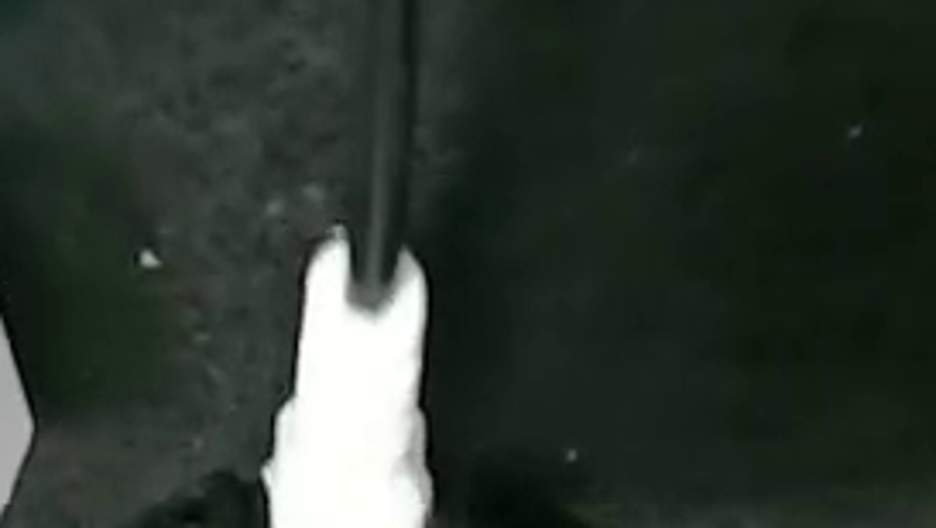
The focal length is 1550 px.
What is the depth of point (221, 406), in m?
0.123
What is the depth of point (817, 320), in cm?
11.3
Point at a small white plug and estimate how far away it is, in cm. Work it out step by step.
Location: (344, 495)
Endpoints: (265, 492), (433, 495)
Size in the image = sqrt((433 - 265)^2 + (495 - 492)^2) = 168 px
Actual size ≈ 1.3 cm
Distance from the camera = focal length * actual size / size in the image = 1550 * 1.3 / 168 = 12.0 cm
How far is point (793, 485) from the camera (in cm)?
12.4
